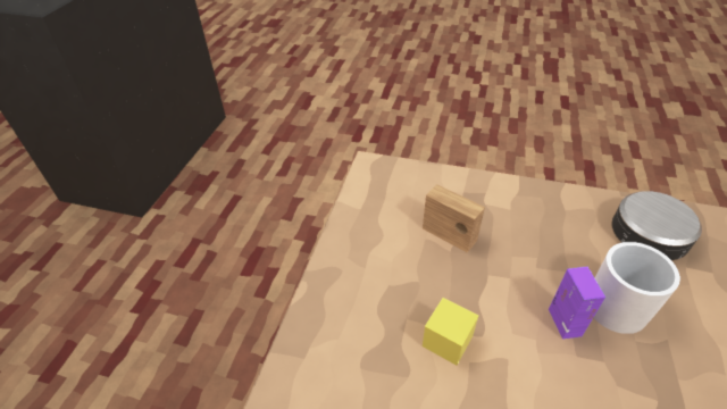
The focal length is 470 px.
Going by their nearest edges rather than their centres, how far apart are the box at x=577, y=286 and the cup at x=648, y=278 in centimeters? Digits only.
2
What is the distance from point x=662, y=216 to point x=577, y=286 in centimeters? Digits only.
19
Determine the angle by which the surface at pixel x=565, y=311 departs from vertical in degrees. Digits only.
0
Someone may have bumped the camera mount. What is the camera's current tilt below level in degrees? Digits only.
44
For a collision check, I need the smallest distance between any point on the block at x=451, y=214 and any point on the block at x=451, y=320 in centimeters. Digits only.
10
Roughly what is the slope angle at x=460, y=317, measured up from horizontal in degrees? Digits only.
0
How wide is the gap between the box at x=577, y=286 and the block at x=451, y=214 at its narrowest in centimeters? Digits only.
10
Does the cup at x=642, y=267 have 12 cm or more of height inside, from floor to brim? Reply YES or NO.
NO
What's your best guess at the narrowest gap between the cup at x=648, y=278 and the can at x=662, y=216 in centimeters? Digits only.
5
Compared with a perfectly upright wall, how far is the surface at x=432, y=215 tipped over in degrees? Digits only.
0
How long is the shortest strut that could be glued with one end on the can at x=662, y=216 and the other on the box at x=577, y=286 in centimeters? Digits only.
12
